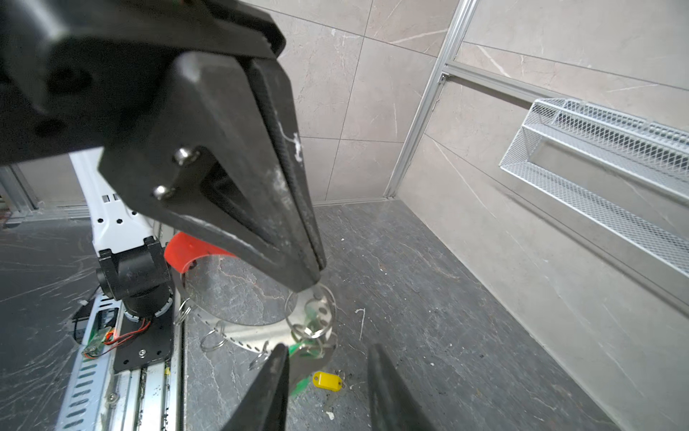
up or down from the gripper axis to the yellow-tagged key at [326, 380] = down
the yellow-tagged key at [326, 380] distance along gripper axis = 17.7 centimetres
